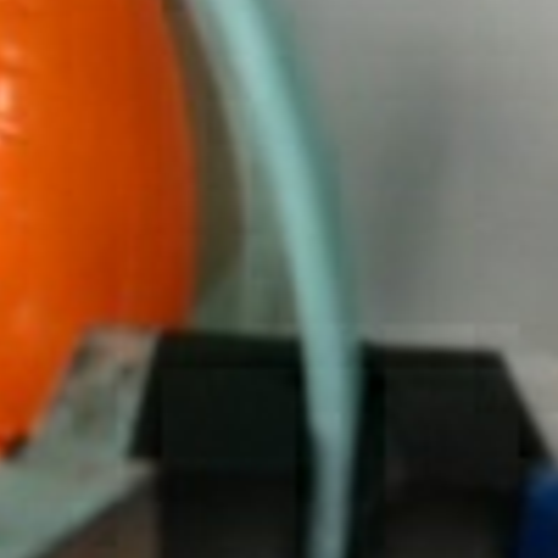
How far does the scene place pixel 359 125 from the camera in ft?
0.760

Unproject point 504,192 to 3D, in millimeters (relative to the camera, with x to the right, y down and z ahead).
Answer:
(62, -24, 230)

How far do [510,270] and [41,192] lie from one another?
137 millimetres

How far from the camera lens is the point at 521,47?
225 mm

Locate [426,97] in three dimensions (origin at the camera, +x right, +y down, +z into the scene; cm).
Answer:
(4.0, -4.9, 22.9)

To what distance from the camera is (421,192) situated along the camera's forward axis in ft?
0.763

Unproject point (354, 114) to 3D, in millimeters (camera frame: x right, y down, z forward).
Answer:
(21, -45, 231)

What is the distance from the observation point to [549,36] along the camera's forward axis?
0.733ft

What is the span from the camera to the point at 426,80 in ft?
0.750

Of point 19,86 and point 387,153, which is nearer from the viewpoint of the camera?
point 19,86

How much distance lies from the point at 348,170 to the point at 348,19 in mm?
40

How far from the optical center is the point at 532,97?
0.226 meters

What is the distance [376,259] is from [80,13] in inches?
4.60

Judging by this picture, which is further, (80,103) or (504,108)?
(504,108)

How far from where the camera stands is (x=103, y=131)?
5.66 inches

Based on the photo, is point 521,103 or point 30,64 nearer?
point 30,64

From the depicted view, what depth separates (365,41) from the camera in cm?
22.9

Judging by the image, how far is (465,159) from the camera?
23.0 centimetres

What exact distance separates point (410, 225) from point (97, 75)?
11.4 centimetres

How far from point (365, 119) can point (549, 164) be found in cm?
5.1
